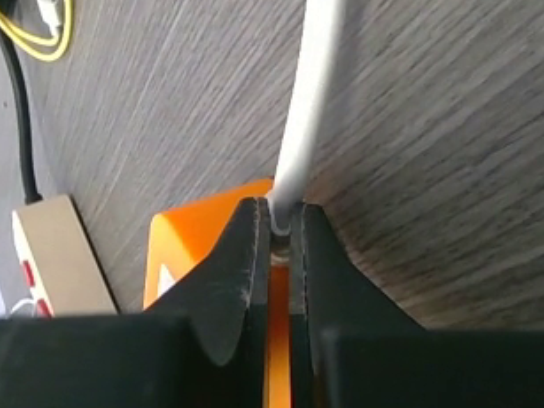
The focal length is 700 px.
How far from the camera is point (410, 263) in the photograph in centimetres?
13.7

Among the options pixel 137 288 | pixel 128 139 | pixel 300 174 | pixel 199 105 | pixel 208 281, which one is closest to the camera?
pixel 208 281

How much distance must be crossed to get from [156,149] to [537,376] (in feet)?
0.717

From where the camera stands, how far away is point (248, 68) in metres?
0.173

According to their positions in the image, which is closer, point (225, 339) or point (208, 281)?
point (225, 339)

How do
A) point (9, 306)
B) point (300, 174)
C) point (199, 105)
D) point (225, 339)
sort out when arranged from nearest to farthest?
point (225, 339) → point (300, 174) → point (199, 105) → point (9, 306)

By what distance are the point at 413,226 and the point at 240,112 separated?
2.65 inches

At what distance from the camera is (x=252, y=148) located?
0.597 ft

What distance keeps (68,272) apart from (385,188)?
0.249 m

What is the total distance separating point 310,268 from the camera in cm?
10.5

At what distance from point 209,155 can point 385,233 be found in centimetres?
8.0

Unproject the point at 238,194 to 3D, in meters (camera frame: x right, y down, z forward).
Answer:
(-0.008, -0.003, 0.167)

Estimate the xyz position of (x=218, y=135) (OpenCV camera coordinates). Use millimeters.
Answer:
(-15, -20, 197)

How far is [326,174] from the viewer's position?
0.508ft

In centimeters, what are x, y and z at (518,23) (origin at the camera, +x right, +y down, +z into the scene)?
(3.6, -2.6, 9.9)

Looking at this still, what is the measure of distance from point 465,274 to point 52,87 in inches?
11.16

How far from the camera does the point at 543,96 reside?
0.324 ft

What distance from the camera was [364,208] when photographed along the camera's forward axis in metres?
0.146

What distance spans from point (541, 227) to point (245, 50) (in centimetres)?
9.1

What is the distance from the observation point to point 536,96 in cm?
10.0

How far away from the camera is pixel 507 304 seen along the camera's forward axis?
117mm

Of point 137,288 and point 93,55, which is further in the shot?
point 137,288
